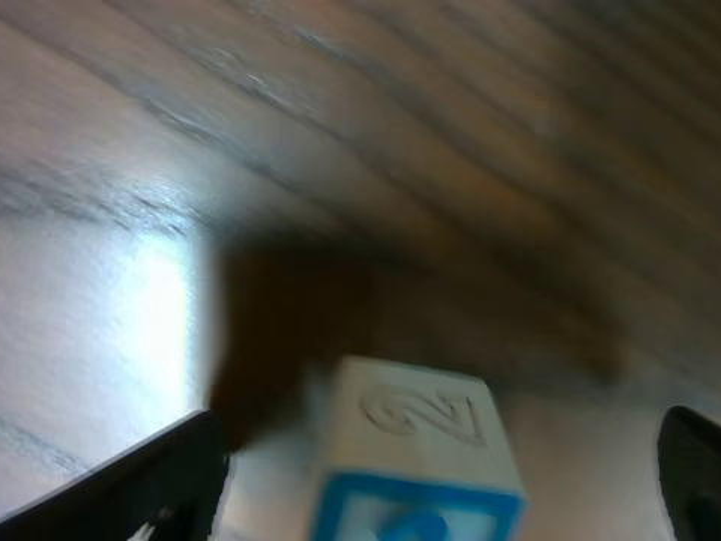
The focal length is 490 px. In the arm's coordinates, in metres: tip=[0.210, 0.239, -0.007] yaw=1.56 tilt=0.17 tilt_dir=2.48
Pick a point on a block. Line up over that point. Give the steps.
Block: at (419, 475)
Where the gripper would land: (429, 426)
Error right in the image ≈ -0.003 m
Error up in the image ≈ 0.014 m (measured in the arm's xy plane; from this camera angle, the point appears below the landing spot)
Image right, in the arm's axes = (cos(yaw), sin(yaw)) = (cos(1.56), sin(1.56)) = (0.011, 1.000)
Image up, in the arm's axes = (-sin(yaw), cos(yaw)) = (-1.000, 0.011)
Move = error right × image right + error up × image up = -0.003 × (0.011, 1.000) + 0.014 × (-1.000, 0.011) = (-0.014, -0.003) m
Target = tip + move = (0.210, 0.239) + (-0.014, -0.003) = (0.196, 0.236) m
Distance to move = √((-0.014)² + (-0.003)²) = 0.014 m
Lined up already (within 0.02 m)? 0.014 < 0.02, so yes
